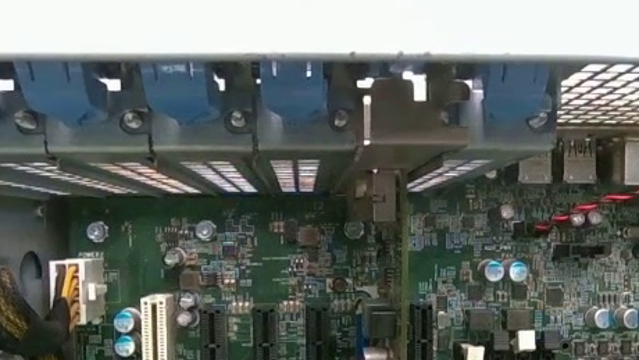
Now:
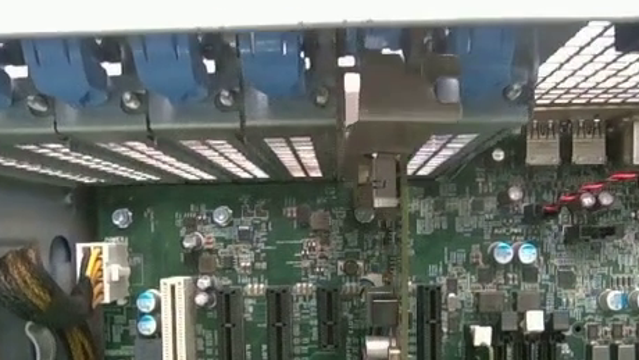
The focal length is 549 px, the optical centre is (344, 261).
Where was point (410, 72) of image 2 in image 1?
[428, 97]
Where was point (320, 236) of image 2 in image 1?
[308, 253]
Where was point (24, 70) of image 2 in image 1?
[11, 83]
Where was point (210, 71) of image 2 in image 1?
[221, 90]
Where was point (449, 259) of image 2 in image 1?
[439, 276]
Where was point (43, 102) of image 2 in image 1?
[33, 119]
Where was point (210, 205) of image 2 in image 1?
[192, 219]
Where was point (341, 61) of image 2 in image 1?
[359, 83]
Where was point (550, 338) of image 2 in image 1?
[541, 356]
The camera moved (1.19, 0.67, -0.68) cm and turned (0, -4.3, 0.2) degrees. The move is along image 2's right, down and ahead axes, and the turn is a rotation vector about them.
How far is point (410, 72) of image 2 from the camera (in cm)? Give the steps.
Same point in image 1: (428, 97)
Lens distortion: small
With the camera's turn undone = (428, 97) rotated by (0, 4.3, -0.2) degrees = (470, 94)
Disparity in x = 470 - 410 = 60 px
Pixels from centre = 470 - 344 = 126 px
Depth = (focal length × move right - pixels from centre × move ahead) / disparity = (549 × 1.19 - 126 × (-0.68)) / 60 = (653.31 - (-85.68)) / 60 = 738.99 / 60 = 12.3 cm
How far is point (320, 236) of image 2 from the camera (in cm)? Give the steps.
Same point in image 1: (308, 253)
Lens distortion: small
With the camera's turn undone = (308, 253) rotated by (0, 4.3, -0.2) degrees = (349, 253)
Disparity in x = 349 - 320 = 29 px
Pixels from centre = 349 - 344 = 5 px
Depth = (focal length × move right - pixels from centre × move ahead) / disparity = (549 × 1.19 - 5 × (-0.68)) / 29 = (653.31 - (-3.4)) / 29 = 656.71 / 29 = 22.6 cm
